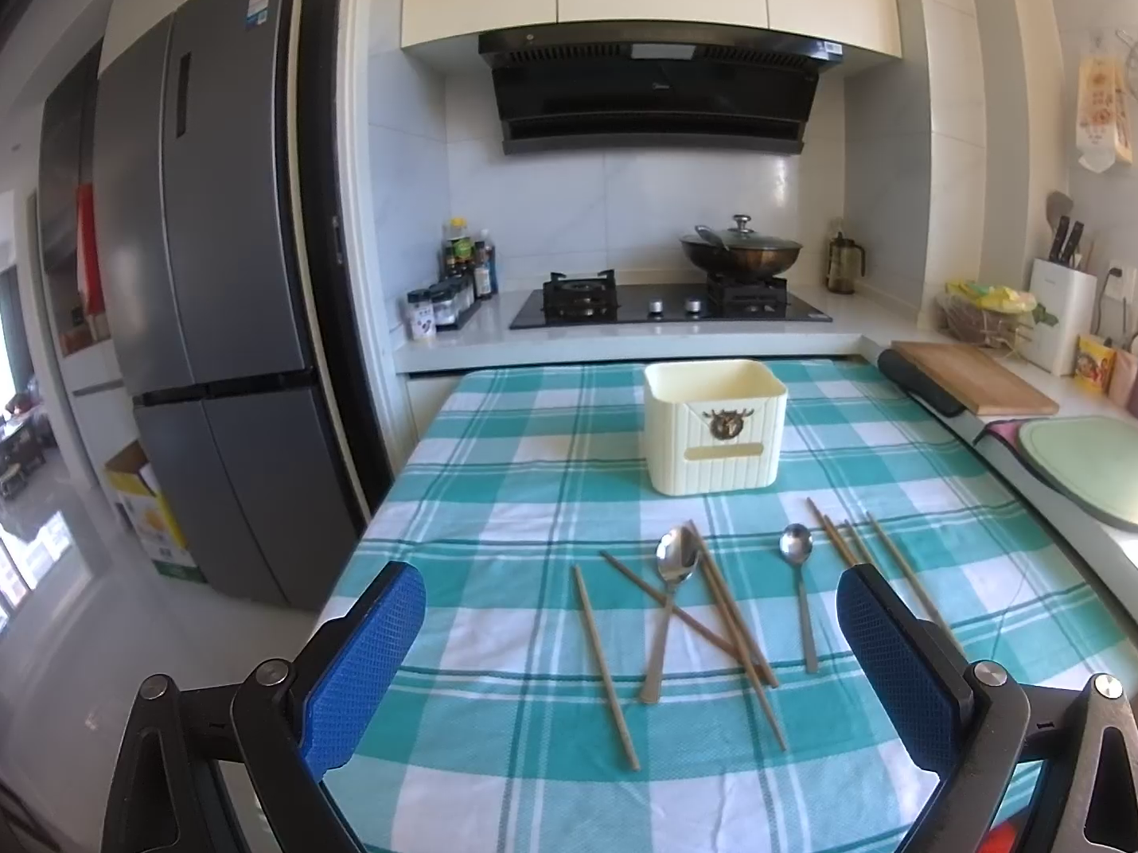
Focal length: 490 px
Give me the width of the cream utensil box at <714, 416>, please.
16.3 centimeters.
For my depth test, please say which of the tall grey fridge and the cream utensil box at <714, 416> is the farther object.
The tall grey fridge.
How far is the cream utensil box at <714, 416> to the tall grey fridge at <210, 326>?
114.2 centimeters.
